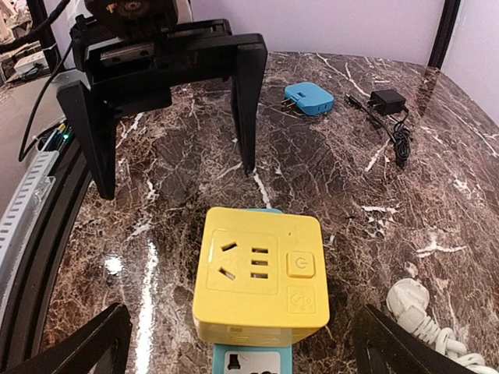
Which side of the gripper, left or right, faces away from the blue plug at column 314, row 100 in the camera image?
left
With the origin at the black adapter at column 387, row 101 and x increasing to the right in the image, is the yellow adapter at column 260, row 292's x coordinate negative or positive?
negative
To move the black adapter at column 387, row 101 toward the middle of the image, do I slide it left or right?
left
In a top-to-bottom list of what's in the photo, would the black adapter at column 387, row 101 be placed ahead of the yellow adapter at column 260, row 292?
yes
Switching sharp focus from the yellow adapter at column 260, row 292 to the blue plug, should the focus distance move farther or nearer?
farther
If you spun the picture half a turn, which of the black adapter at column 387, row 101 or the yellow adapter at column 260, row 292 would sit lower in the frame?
the black adapter
